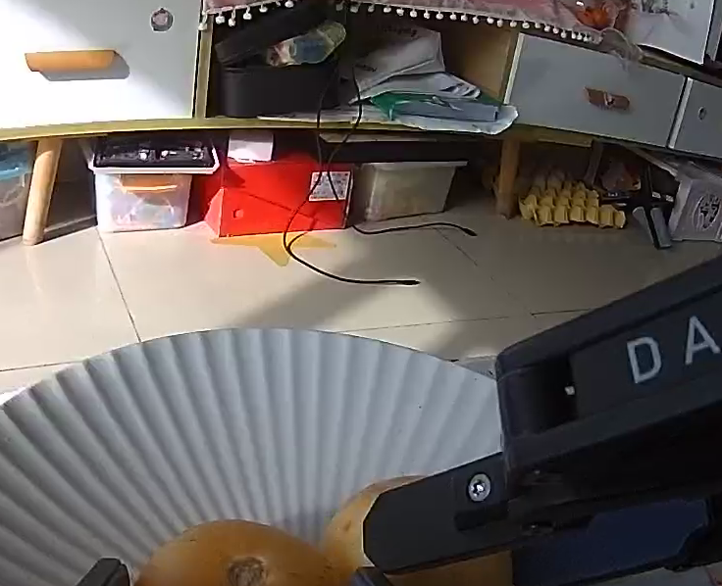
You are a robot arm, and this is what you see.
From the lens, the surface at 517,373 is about 9.8 centimetres away.
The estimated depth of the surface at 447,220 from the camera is 134.1 centimetres.
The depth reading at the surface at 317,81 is 104.5 centimetres.
